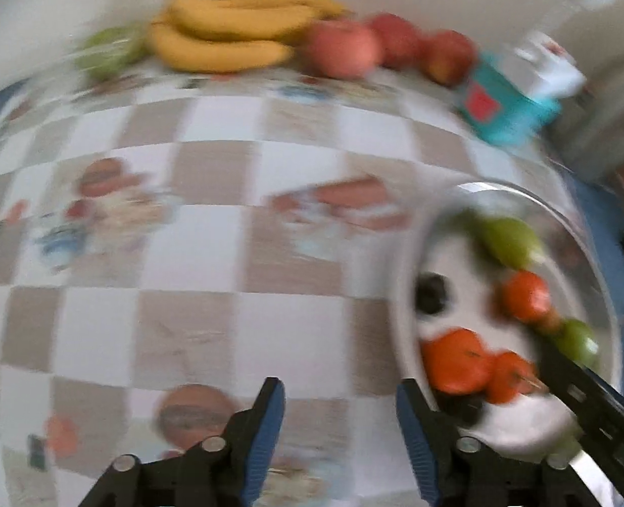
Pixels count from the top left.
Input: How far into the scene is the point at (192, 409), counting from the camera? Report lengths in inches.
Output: The point at (192, 409) sits about 5.8 in away.
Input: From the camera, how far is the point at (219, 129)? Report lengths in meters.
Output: The depth is 0.235 m.
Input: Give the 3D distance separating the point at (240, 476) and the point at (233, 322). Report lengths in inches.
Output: Approximately 4.6 in.
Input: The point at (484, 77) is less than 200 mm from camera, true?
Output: Nope
